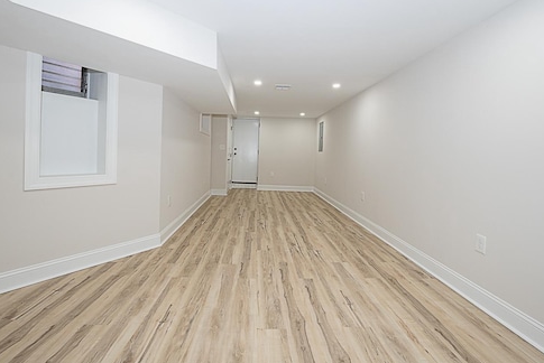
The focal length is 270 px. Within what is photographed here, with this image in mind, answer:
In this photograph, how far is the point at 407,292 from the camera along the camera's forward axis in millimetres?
2344

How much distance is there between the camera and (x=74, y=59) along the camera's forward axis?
7.18ft

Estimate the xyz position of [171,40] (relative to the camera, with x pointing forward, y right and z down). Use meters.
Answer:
(2.02, -0.81, -1.14)

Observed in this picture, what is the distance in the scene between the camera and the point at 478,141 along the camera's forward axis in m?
2.18

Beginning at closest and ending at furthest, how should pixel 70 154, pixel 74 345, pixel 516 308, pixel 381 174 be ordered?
pixel 74 345, pixel 516 308, pixel 70 154, pixel 381 174

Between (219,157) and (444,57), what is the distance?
5.42 meters

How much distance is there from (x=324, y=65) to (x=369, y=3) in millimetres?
1385

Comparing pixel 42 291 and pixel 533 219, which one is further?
pixel 42 291

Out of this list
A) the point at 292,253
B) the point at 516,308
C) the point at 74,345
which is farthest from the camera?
the point at 292,253

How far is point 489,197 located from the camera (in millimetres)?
2100

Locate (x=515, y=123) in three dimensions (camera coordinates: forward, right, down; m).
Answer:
(1.87, 1.68, -0.41)

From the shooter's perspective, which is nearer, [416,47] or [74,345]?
[74,345]

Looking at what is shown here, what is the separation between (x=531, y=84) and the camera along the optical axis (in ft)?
5.77

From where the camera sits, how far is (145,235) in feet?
10.0

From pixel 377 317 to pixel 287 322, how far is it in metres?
0.64

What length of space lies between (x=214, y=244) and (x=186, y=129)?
6.47 feet

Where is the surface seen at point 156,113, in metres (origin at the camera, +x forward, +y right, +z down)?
(2.99, -1.35, -0.80)

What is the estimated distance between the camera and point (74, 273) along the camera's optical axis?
7.98 ft

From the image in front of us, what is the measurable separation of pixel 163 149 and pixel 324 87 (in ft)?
9.01

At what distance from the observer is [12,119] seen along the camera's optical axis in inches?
77.9

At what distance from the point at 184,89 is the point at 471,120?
2969mm

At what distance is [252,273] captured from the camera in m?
2.57

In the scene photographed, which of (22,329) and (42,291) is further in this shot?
(42,291)
